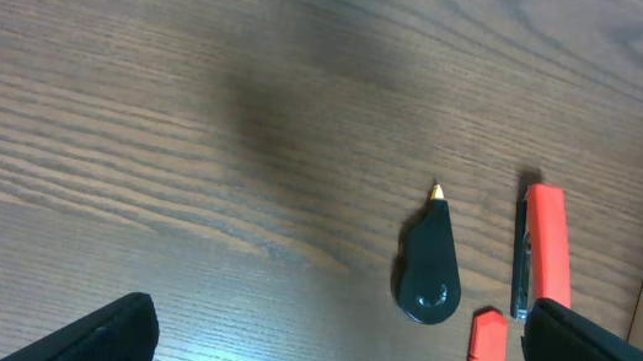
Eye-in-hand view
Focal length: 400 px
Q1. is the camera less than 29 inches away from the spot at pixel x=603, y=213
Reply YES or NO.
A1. YES.

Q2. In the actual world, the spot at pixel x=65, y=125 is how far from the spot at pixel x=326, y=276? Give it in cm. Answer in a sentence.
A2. In the real scene, the spot at pixel x=65, y=125 and the spot at pixel x=326, y=276 are separated by 20.9 centimetres, point to point.

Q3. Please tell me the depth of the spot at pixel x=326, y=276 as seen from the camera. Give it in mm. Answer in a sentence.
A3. The distance between the lens and the spot at pixel x=326, y=276 is 286 millimetres.

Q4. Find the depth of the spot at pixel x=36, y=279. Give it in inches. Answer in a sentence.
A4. The spot at pixel x=36, y=279 has a depth from the camera of 10.4 inches.

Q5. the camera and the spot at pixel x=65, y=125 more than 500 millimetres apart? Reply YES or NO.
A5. NO.

